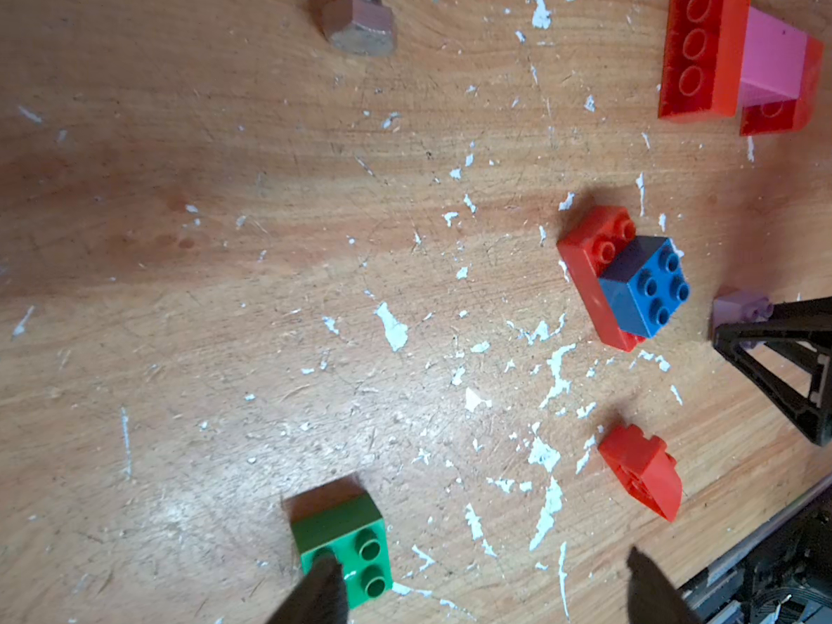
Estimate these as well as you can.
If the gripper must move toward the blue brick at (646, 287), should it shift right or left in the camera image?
right
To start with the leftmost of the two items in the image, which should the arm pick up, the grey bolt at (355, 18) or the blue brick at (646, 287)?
the grey bolt
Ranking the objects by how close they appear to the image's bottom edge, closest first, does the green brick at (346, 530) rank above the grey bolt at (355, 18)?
yes
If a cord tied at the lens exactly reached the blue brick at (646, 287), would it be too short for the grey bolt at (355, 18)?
no
